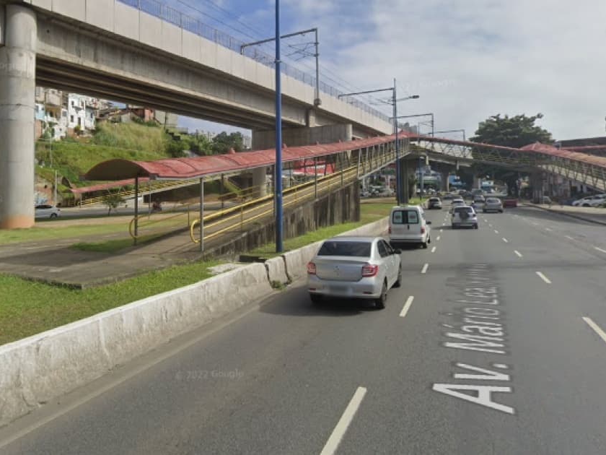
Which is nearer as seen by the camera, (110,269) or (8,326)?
(8,326)

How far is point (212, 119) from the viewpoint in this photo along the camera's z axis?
154 feet

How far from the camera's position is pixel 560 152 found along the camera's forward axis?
171 ft

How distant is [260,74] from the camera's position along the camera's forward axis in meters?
40.6

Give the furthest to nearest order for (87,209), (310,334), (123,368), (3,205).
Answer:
(87,209) > (3,205) > (310,334) > (123,368)

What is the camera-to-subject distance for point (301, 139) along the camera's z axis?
51.3m

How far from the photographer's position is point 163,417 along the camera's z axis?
479 centimetres

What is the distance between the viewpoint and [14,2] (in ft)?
76.8

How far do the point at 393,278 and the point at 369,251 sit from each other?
6.07 ft

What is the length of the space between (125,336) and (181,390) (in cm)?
165

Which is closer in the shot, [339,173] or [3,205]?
[3,205]

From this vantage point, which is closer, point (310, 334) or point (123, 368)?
point (123, 368)

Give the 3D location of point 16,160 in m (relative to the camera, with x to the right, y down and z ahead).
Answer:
(-14.60, -3.41, 23.38)

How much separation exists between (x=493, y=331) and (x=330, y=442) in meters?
4.76

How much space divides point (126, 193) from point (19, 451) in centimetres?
5181

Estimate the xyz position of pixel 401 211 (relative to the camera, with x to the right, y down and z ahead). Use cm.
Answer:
(467, -74, 2159)

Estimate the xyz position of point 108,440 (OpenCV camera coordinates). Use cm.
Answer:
(-183, 201, 430)

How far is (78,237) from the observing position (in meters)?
19.9

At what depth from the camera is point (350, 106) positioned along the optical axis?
5635 cm

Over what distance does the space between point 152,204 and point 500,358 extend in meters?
45.1

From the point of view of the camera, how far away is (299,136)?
51438 millimetres

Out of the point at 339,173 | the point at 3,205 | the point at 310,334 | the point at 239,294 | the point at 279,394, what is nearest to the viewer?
the point at 279,394

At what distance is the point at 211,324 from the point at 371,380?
3.98 m
